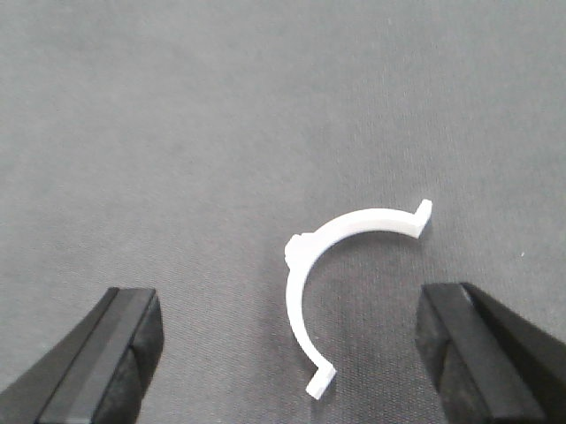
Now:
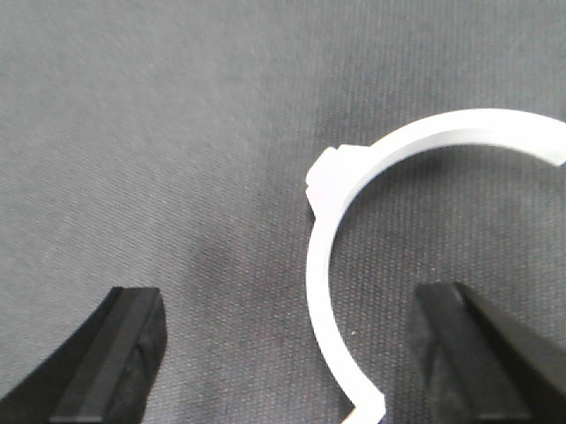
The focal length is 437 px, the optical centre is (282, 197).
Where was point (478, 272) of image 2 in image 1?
[382, 296]
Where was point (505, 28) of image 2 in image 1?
[385, 173]
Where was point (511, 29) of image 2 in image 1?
[388, 174]
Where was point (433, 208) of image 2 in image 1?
[356, 265]
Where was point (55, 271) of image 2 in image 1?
hidden
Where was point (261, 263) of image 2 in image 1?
[261, 305]
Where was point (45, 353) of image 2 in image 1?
hidden
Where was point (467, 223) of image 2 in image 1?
[374, 271]
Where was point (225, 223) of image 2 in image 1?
[239, 284]
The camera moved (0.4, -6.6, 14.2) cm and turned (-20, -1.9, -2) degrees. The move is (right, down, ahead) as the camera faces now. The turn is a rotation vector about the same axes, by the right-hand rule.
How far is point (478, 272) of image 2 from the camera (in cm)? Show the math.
Same point in image 1: (382, 296)
Lens distortion: small
Corrected for the turn = (382, 296) rotated by (20, 1.9, 2) degrees = (395, 145)
Disparity in y = 145 - 272 = -127 px
Pixels from centre = 145 - 197 = -52 px
Depth = (focal length × move down - pixels from centre × move ahead) / disparity = (437 × (-6.6) - (-52) × 14.2) / (-127) = (-2884.2 - (-738.4)) / (-127) = -2145.8 / (-127) = 16.9 cm
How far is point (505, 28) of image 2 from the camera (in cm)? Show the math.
Same point in image 1: (385, 173)
Lens distortion: small
Corrected for the turn = (385, 173) rotated by (20, 1.9, 2) degrees = (414, 14)
Disparity in x = 414 - 505 = -91 px
Pixels from centre = 414 - 282 = 132 px
Depth = (focal length × move right - pixels from centre × move ahead) / disparity = (437 × 0.4 - 132 × 14.2) / (-91) = (174.8 - 1874.4) / (-91) = -1699.6 / (-91) = 18.7 cm
